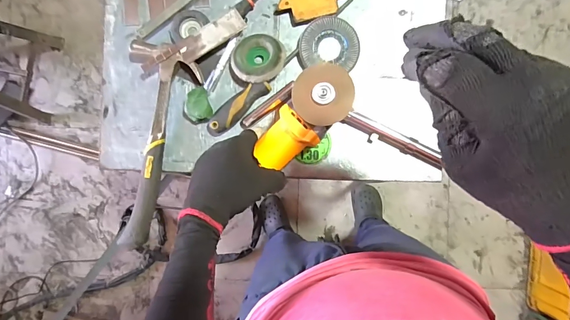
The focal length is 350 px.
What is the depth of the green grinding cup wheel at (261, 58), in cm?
54.4
